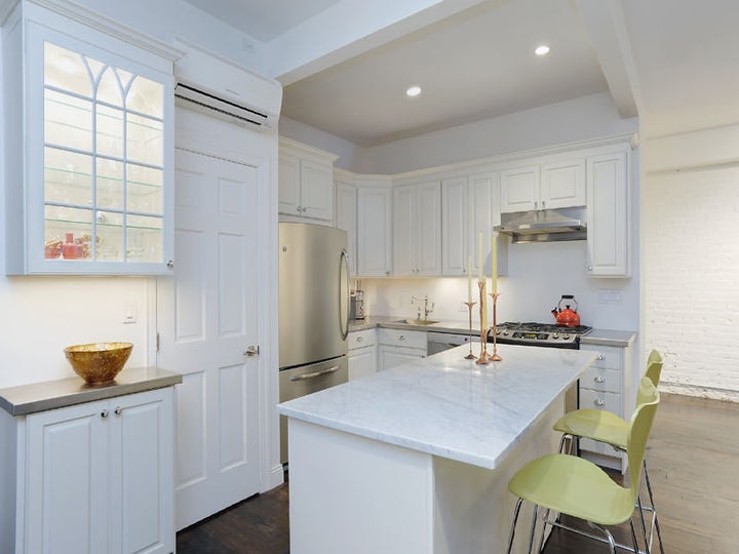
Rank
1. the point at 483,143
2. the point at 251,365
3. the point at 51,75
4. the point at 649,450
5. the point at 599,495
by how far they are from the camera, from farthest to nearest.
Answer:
the point at 483,143 → the point at 649,450 → the point at 251,365 → the point at 51,75 → the point at 599,495

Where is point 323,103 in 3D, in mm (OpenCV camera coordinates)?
(-415, -1580, 3939)

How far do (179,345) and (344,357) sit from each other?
4.90ft

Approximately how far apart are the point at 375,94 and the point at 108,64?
7.48 ft

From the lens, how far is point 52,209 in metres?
1.80

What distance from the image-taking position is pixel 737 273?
4.77 metres

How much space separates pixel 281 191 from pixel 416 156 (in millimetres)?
2040

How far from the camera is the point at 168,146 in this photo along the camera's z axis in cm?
217

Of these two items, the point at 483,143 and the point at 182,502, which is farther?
the point at 483,143

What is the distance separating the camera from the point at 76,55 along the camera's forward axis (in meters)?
1.87

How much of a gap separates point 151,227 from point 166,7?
50.9 inches

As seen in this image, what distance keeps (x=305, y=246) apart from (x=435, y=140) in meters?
2.34

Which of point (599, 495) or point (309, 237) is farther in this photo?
point (309, 237)

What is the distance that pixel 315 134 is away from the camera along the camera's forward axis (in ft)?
15.1

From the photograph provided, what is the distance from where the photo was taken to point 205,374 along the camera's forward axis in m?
2.54

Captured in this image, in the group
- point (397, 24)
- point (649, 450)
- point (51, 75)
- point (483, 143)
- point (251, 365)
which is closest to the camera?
point (51, 75)

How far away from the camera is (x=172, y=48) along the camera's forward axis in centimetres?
216

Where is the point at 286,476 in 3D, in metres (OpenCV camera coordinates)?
(-0.58, 1.41, 3.06)

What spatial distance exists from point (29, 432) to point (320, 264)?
6.77 ft

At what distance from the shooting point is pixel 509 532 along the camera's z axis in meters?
1.81

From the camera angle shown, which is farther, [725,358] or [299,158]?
[725,358]

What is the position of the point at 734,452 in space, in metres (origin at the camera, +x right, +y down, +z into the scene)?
(2.90, 1.40, 3.45)

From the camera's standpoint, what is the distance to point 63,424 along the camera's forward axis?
1.73 metres
